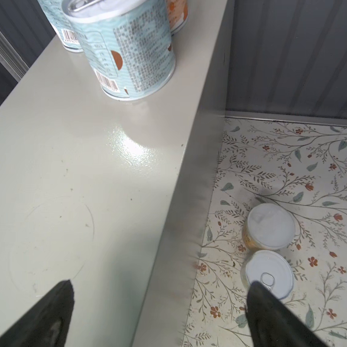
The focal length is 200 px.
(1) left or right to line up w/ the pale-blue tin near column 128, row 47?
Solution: Left, as far as I can tell.
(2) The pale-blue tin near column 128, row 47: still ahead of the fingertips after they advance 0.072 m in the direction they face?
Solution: yes
